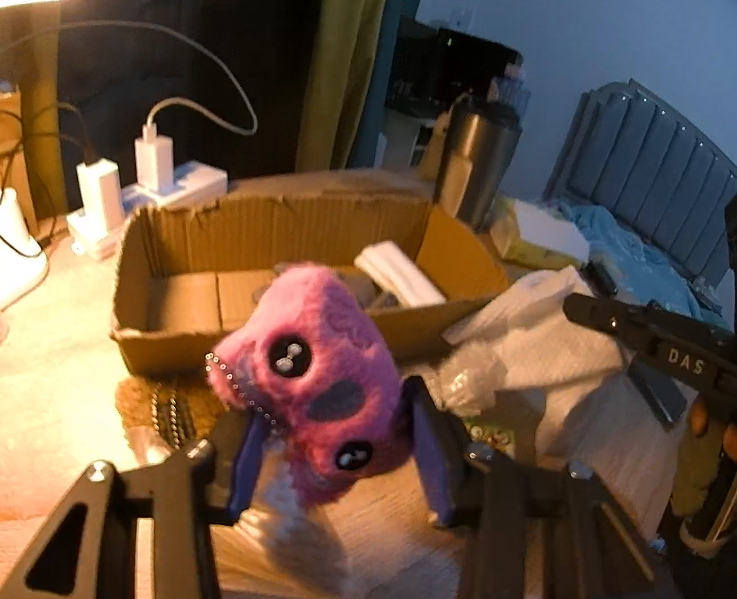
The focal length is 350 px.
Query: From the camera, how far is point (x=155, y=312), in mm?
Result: 220 mm.
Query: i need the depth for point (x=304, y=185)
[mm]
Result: 441 mm.
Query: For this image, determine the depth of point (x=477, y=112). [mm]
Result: 334 mm.
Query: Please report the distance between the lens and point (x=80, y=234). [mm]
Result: 239 mm.
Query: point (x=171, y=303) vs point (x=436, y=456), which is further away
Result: Point (x=171, y=303).
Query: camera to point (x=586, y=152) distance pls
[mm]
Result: 1584 mm.
